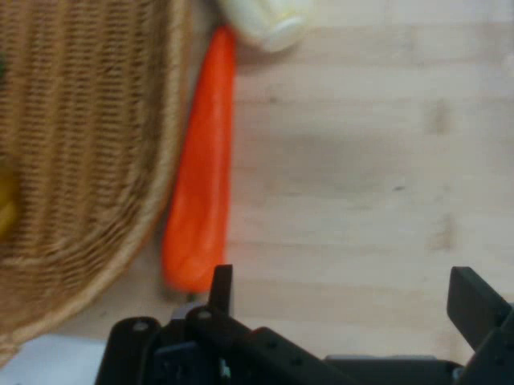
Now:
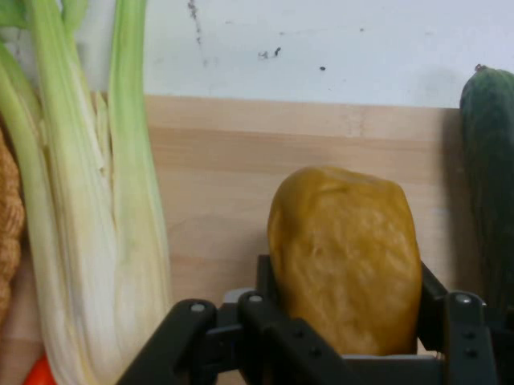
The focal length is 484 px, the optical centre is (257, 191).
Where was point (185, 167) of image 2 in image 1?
out of view
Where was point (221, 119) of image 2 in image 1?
out of view
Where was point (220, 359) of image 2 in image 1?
out of view
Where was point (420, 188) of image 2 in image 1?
out of view
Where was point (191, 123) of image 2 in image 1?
out of view
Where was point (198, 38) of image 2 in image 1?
out of view
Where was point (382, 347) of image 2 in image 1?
out of view
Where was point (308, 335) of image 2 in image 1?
out of view
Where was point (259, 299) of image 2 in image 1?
out of view
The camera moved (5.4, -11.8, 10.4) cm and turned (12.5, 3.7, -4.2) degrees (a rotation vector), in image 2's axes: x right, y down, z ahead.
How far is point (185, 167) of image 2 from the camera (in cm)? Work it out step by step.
Match in image 1: out of view, so can't triangulate
Depth by eye ~ 25.9 cm
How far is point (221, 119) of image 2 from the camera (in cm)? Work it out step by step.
Match in image 1: out of view, so can't triangulate
Depth by eye ~ 26.6 cm
